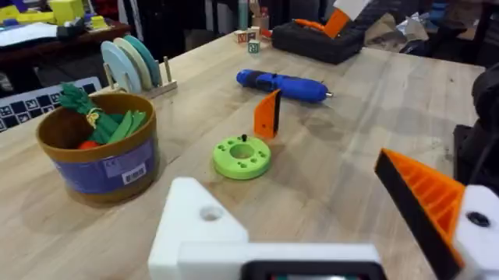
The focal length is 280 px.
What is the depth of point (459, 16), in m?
1.598
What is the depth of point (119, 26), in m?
1.498
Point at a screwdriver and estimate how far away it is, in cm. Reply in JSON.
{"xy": [304, 89], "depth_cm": 57.4}
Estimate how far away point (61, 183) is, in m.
0.404
